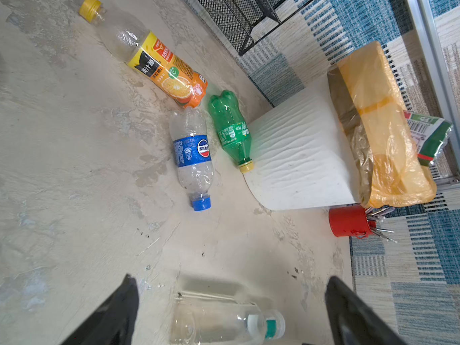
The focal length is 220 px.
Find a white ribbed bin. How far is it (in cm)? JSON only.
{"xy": [303, 174], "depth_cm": 40.7}
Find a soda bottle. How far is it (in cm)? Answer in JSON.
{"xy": [230, 122], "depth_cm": 45.0}
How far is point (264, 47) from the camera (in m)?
0.600
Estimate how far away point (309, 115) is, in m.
0.388
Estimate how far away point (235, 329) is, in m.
0.379
